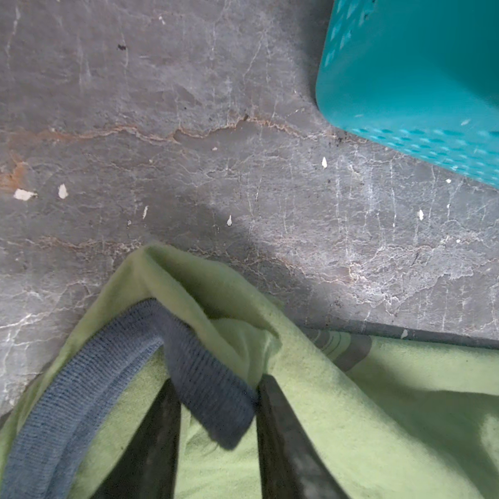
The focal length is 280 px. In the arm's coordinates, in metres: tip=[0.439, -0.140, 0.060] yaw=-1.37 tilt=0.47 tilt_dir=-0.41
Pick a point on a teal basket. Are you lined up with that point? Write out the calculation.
Teal basket: pixel (481, 85)
Going straight down, the gripper lands at: (218, 399)
Offset right in the picture ≈ 0.042 m
Offset up in the picture ≈ 0.083 m
Picture right, in the arm's axes = (cos(yaw), sin(yaw)) = (cos(-1.37), sin(-1.37)) = (0.199, -0.980)
Picture up, in the arm's axes = (-sin(yaw), cos(yaw)) = (0.980, 0.199)
Move = offset right × picture right + offset up × picture up = 0.042 × (0.199, -0.980) + 0.083 × (0.980, 0.199) = (0.090, -0.025) m
Target = tip + move = (0.439, -0.140) + (0.090, -0.025) = (0.529, -0.165) m
Length of the move = √(0.090² + (-0.025)²) = 0.093 m
Lined up (within 0.02 m)? 0.093 ≥ 0.02, so no
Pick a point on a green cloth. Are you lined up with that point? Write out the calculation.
Green cloth: pixel (437, 421)
Going straight down, the gripper lands at: (218, 399)
Offset right in the picture ≈ 0.140 m
Offset up in the picture ≈ -0.054 m
Picture right, in the arm's axes = (cos(yaw), sin(yaw)) = (cos(-1.37), sin(-1.37)) = (0.199, -0.980)
Picture up, in the arm's axes = (-sin(yaw), cos(yaw)) = (0.980, 0.199)
Move = offset right × picture right + offset up × picture up = 0.140 × (0.199, -0.980) + (-0.054) × (0.980, 0.199) = (-0.025, -0.148) m
Target = tip + move = (0.439, -0.140) + (-0.025, -0.148) = (0.414, -0.288) m
Length of the move = √((-0.025)² + (-0.148)²) = 0.150 m
Lined up (within 0.02 m)? 0.150 ≥ 0.02, so no
